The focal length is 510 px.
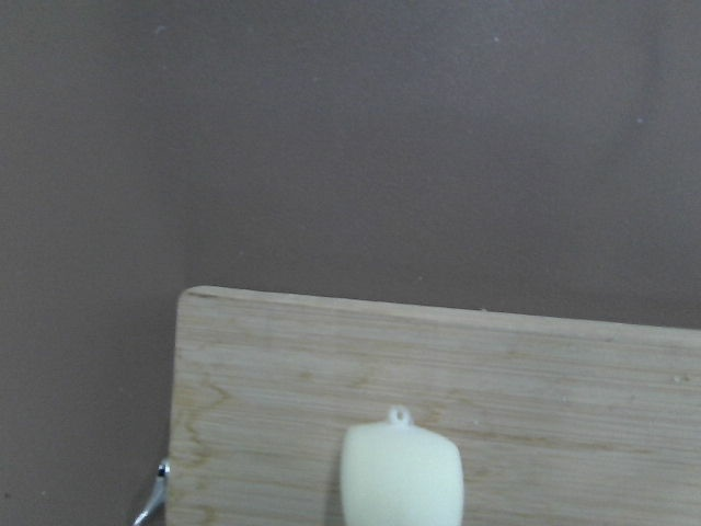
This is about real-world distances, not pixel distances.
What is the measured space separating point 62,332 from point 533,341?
17.4 centimetres

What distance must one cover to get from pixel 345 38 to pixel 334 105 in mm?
25

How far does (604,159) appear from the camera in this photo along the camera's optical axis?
0.18 meters

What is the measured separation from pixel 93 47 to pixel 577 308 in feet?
0.67

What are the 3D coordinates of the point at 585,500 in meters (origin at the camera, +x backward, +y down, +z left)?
(-0.165, 0.078, -0.076)

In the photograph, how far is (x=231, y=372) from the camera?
172mm

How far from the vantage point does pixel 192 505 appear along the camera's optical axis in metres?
0.17

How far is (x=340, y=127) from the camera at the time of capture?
18.7 cm

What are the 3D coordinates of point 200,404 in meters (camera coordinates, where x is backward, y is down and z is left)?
(-0.173, 0.049, 0.051)

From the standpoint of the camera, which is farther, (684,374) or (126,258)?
(126,258)

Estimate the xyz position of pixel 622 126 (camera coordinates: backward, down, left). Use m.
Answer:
(-0.180, -0.048, -0.097)

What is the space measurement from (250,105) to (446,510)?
15.1cm

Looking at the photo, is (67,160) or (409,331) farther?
(67,160)

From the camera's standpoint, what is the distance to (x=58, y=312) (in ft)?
0.64

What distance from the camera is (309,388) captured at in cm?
17.0

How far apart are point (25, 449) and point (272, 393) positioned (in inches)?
4.33

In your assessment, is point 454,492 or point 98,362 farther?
point 98,362

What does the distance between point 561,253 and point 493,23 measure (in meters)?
0.09

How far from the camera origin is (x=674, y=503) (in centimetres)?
16.4

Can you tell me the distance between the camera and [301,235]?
7.44 inches

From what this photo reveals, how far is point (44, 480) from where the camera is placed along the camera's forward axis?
0.20m
